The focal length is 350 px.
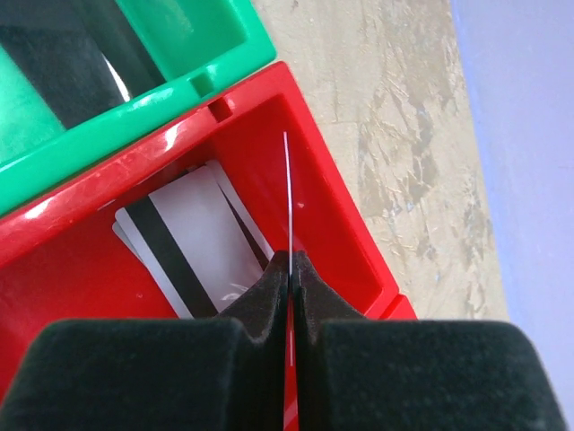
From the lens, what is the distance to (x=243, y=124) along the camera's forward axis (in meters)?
0.154

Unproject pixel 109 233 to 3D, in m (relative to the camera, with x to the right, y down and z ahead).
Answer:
(-0.088, 0.007, 0.168)

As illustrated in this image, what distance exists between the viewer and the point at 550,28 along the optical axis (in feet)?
0.918

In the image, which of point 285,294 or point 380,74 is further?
point 380,74

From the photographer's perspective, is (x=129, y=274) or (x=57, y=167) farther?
(x=129, y=274)

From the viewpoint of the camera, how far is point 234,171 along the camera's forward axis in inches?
7.37

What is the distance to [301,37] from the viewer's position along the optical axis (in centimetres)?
23.2

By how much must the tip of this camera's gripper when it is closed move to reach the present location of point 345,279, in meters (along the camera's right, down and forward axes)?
(0.027, 0.013, 0.021)

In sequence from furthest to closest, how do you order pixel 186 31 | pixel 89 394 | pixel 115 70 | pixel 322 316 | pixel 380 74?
pixel 380 74 → pixel 115 70 → pixel 186 31 → pixel 322 316 → pixel 89 394

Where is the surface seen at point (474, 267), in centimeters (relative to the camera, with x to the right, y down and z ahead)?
(18.5, 4.8, 35.6)

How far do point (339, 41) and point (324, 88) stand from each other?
3.9 centimetres

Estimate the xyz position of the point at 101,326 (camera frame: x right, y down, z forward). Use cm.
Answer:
(-1.9, 1.0, 3.4)

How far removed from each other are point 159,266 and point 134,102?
0.095m

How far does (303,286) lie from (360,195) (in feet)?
0.574

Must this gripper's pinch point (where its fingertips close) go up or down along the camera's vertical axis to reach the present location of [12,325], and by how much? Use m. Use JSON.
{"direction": "down", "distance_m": 0.029}

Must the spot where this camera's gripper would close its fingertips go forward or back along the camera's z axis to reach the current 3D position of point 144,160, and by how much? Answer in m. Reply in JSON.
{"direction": "back", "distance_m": 0.046}

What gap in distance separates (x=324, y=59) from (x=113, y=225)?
0.174 m

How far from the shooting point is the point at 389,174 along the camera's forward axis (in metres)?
0.282

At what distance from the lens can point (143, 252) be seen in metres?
0.172

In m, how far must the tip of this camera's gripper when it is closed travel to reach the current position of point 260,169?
0.046

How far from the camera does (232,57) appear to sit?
12.0 cm

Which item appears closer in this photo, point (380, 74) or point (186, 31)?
point (186, 31)

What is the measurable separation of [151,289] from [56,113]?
3.63 inches

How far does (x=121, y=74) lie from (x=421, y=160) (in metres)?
0.238

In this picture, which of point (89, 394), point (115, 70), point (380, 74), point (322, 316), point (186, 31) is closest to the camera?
point (89, 394)

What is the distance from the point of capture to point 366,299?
6.32 inches

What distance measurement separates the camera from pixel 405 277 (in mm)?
295
